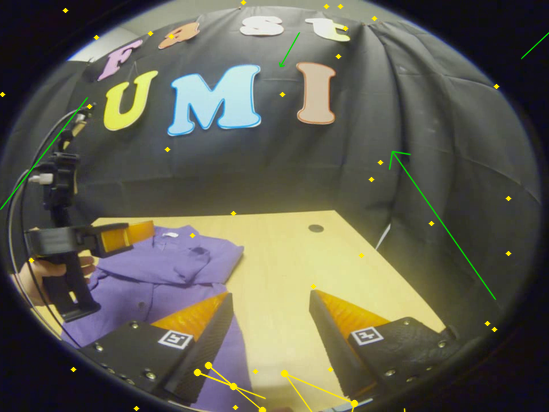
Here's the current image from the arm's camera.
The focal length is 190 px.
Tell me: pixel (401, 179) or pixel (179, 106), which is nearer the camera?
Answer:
Pixel (179, 106) is in front.
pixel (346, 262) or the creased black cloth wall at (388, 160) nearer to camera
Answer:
I'd say pixel (346, 262).
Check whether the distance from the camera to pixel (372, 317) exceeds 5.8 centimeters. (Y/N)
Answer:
Y.
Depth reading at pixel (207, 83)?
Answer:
Maybe 47.4 centimeters.
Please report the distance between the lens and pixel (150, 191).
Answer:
About 59.2 centimeters.
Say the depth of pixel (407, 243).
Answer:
Estimated at 54.5 centimeters.
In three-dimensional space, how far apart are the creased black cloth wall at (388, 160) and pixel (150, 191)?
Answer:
91.3 centimeters
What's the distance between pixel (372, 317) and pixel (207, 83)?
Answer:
Close to 75.4 centimeters.
